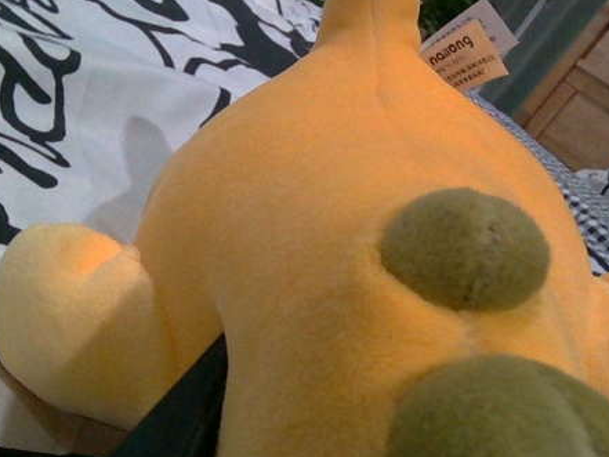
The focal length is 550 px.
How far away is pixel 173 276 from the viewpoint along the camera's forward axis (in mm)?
114

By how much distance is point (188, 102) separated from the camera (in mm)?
328

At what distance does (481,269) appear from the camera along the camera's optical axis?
65mm

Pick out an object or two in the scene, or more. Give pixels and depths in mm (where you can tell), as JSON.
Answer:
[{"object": "paper tag", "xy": [467, 53]}, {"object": "plush", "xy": [329, 246], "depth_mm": 74}]

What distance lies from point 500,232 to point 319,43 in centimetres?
11.5

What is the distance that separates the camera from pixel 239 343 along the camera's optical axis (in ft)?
0.26

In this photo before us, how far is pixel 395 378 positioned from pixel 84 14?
0.38 meters

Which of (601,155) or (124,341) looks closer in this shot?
(124,341)

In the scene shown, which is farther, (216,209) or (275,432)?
(216,209)

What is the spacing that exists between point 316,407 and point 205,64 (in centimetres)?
39.3

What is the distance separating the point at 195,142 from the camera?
0.13m

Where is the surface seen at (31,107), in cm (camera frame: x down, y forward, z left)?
(-5.5, 24.7, 12.3)

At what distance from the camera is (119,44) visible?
35.6 cm

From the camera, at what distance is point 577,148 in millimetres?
1753

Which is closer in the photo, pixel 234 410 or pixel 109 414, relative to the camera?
pixel 234 410

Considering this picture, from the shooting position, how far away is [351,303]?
0.07 metres

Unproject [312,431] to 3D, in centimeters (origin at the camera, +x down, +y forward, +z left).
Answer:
(2.4, 6.4, -0.1)

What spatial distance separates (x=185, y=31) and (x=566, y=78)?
5.830 feet
